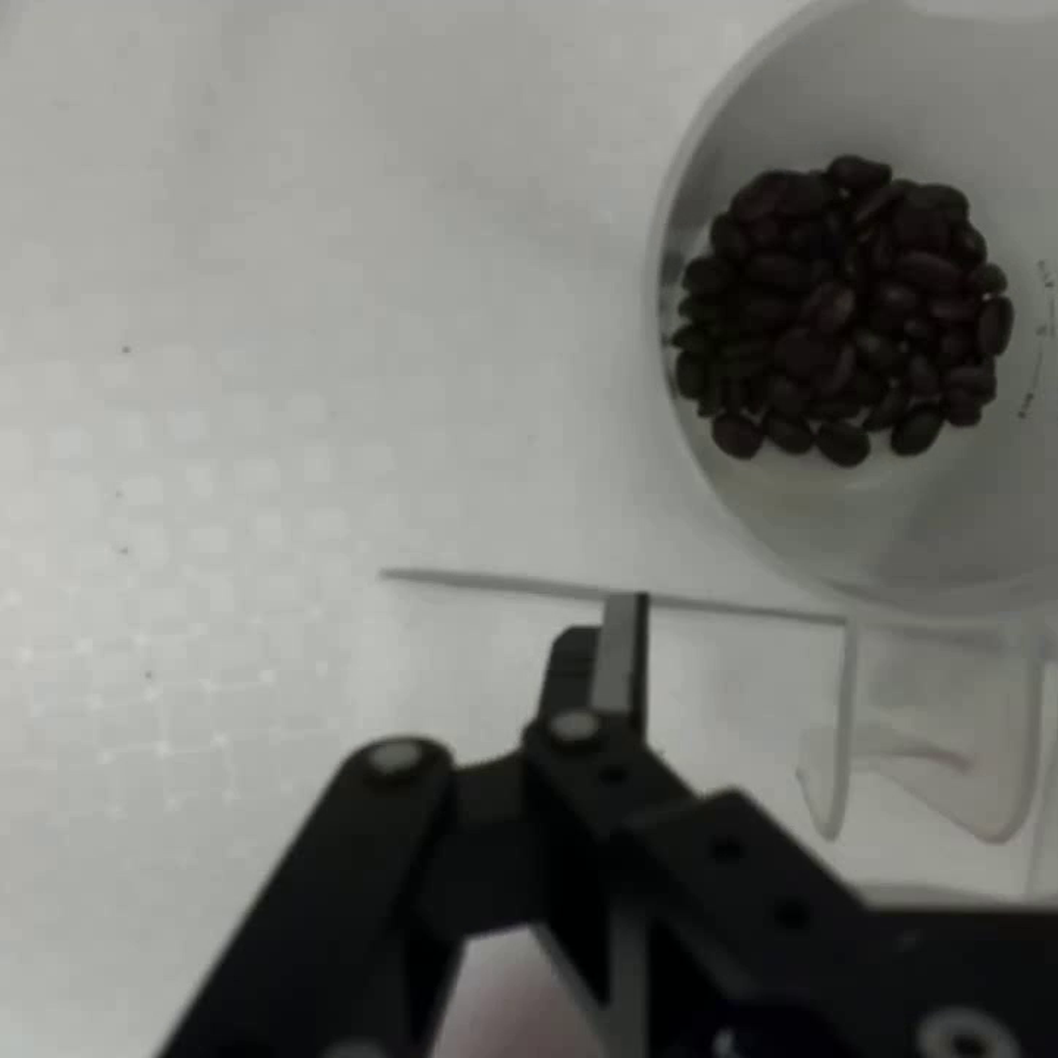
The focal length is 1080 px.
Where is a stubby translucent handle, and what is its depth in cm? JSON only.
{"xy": [945, 692], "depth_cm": 23.2}
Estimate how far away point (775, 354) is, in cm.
20.8
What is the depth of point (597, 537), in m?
0.23
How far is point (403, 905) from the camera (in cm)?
9.5
